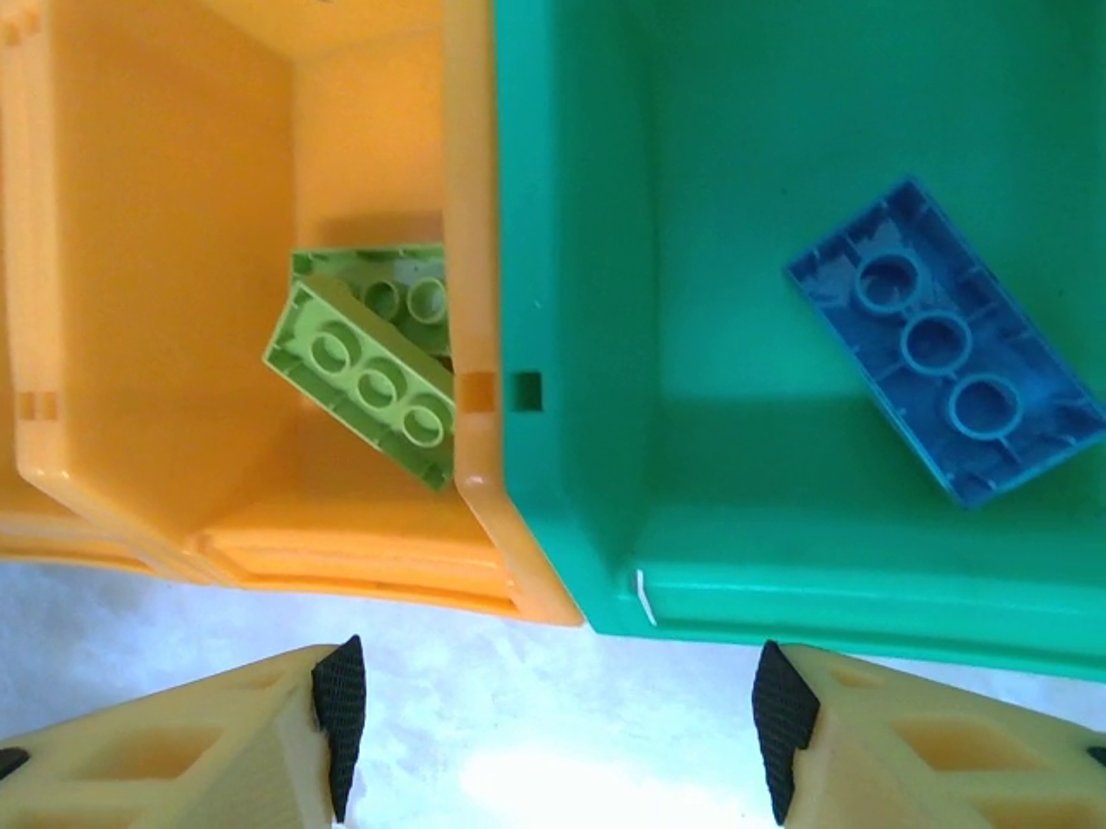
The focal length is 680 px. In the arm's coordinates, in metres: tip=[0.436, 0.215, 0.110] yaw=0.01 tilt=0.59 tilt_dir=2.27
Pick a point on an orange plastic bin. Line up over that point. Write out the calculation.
Orange plastic bin: at (158, 261)
Going straight down, the gripper lands at: (649, 593)
Error right in the picture ≈ -0.128 m
Error up in the picture ≈ 0.077 m
Picture right, in the arm's axes = (cos(yaw), sin(yaw)) = (cos(0.01), sin(0.01)) = (1.000, 0.010)
Picture up, in the arm's axes = (-sin(yaw), cos(yaw)) = (-0.010, 1.000)
Move = error right * picture right + error up * picture up = -0.128 * (1.000, 0.010) + 0.077 * (-0.010, 1.000) = (-0.129, 0.076) m
Target = tip + move = (0.436, 0.215) + (-0.129, 0.076) = (0.307, 0.291) m
Length of the move = sqrt((-0.129)^2 + 0.076^2) = 0.150 m
Lined up already (within 0.02 m)? 0.150 >= 0.02, so no
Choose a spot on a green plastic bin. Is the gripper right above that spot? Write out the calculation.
Green plastic bin: at (692, 261)
Going straight down, the gripper lands at: (649, 593)
Error right in the picture ≈ 0.000 m
Error up in the picture ≈ 0.076 m
Picture right, in the arm's axes = (cos(yaw), sin(yaw)) = (cos(0.01), sin(0.01)) = (1.000, 0.010)
Picture up, in the arm's axes = (-sin(yaw), cos(yaw)) = (-0.010, 1.000)
Move = error right * picture right + error up * picture up = 0.000 * (1.000, 0.010) + 0.076 * (-0.010, 1.000) = (-0.001, 0.076) m
Target = tip + move = (0.436, 0.215) + (-0.001, 0.076) = (0.435, 0.291) m
Length of the move = sqrt((-0.001)^2 + 0.076^2) = 0.076 m
Lined up (within 0.02 m)? 0.076 >= 0.02, so no
